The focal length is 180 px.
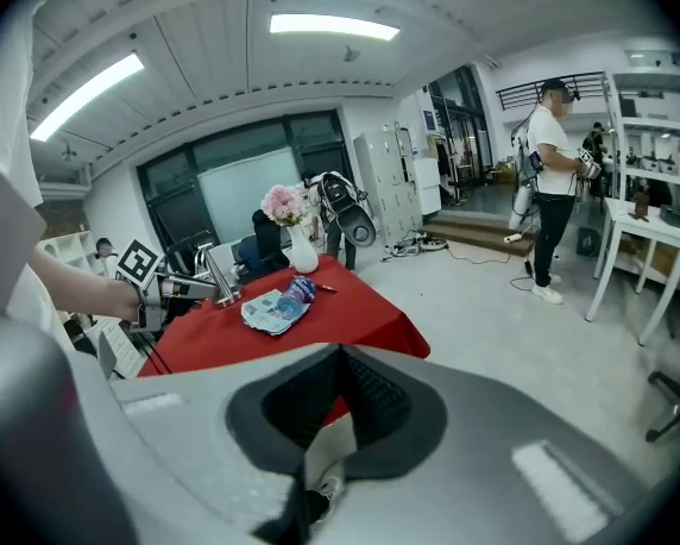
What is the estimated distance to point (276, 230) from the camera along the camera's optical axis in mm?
2040

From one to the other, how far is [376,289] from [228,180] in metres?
2.759

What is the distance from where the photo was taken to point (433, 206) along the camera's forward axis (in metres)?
2.969

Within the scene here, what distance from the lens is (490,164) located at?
4336 mm

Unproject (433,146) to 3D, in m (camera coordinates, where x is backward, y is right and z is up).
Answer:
(-2.705, 1.772, 2.335)

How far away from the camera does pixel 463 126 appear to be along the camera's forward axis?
352.3 cm

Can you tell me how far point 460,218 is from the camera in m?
2.533

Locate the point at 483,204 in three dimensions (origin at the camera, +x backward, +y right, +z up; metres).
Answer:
(-2.770, 2.761, 1.265)

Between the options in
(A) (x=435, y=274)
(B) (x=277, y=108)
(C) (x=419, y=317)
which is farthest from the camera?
(B) (x=277, y=108)

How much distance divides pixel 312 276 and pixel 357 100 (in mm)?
3409

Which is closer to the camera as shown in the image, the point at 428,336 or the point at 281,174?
the point at 428,336

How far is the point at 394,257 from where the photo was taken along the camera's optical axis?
8.051 ft

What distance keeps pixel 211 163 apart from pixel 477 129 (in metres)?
7.026

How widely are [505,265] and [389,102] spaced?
339.4 centimetres

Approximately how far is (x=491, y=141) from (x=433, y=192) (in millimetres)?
4490

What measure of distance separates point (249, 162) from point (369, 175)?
1966 mm

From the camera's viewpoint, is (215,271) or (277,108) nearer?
(215,271)

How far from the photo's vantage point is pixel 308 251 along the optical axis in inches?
28.24

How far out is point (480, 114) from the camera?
361.0 cm

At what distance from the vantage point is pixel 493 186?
403.5cm

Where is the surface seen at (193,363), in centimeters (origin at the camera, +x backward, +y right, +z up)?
(-39.0, -39.8, -25.6)

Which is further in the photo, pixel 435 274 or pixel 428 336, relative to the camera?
pixel 435 274

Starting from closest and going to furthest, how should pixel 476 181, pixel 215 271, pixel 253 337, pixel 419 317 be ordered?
1. pixel 253 337
2. pixel 215 271
3. pixel 419 317
4. pixel 476 181
